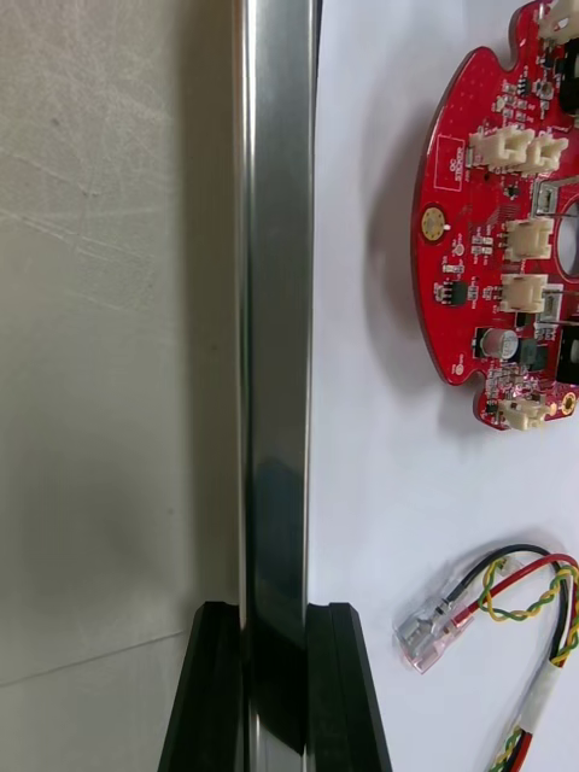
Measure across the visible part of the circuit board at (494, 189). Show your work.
Physical span ≈ 8.7 cm
Edge pixels: (494, 53), (494, 428)
Apparent span = 428 − 53 = 375 px
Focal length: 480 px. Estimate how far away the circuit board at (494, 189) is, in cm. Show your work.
Depth = focal length × physical span / apparent span = 480 × 8.7 / 375 = 11.1 cm
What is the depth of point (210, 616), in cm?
9.1
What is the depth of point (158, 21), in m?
0.084
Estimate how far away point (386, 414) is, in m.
0.126
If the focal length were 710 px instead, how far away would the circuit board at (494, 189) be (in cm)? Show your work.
Depth = focal length × physical span / apparent span = 710 × 8.7 / 375 = 16.5 cm
